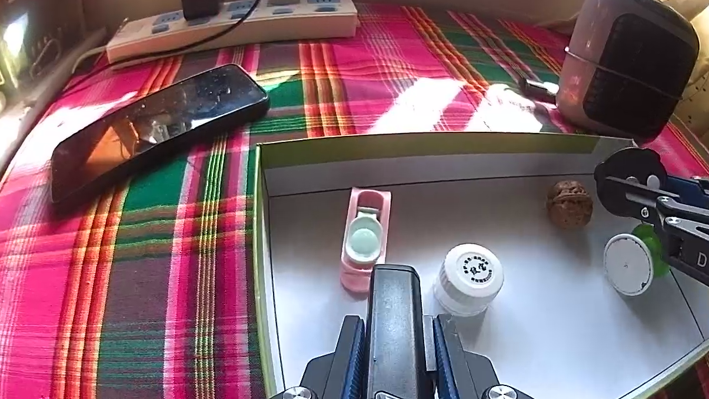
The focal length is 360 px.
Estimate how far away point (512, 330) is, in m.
0.15
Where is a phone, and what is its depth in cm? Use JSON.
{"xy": [218, 100], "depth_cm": 20.7}
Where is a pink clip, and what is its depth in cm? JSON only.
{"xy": [368, 209], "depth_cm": 15.5}
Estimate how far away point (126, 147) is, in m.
0.17
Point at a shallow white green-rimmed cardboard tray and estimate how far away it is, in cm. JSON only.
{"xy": [584, 347], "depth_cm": 15.3}
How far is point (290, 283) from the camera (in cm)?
15.1
